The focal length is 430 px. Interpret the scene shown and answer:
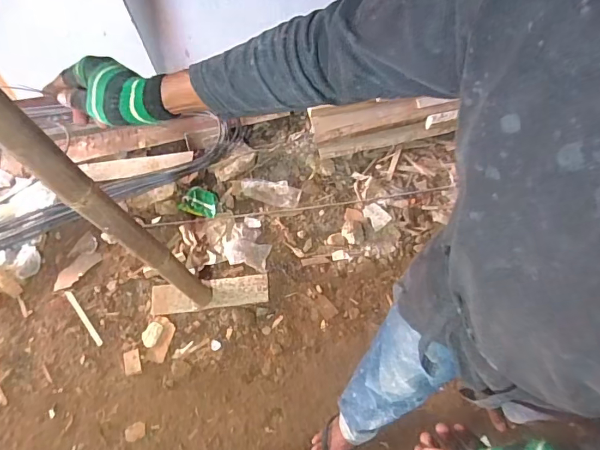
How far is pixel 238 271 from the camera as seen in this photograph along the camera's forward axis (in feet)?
4.808

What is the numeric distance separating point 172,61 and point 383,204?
3.291ft

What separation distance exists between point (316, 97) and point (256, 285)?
1.008 m

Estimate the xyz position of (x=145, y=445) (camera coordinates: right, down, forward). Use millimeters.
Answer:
(-449, 641, 1262)

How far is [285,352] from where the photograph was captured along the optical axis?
1.346 meters

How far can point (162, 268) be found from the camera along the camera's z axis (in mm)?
1139

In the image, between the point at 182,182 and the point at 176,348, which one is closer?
the point at 176,348

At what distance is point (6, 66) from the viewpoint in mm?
1631

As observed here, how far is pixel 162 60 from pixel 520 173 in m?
1.695

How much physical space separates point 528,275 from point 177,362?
1.226 m

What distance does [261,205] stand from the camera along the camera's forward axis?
5.259ft

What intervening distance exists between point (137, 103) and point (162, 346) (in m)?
1.047

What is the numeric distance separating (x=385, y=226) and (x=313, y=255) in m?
0.277

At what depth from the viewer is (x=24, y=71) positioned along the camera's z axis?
1.655 m

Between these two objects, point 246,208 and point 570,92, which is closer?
point 570,92

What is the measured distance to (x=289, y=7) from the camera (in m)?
1.654

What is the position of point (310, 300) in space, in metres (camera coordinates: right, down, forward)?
(0.034, 0.247, 1.419)

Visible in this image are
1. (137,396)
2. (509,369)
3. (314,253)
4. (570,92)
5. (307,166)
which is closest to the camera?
(570,92)

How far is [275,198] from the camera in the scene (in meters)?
1.608

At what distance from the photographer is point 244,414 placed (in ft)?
4.260

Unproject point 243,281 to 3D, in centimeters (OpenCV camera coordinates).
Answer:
(-18.7, 18.9, 144.2)

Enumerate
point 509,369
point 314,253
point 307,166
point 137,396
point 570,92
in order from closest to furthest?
point 570,92, point 509,369, point 137,396, point 314,253, point 307,166

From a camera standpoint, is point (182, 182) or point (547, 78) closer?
point (547, 78)
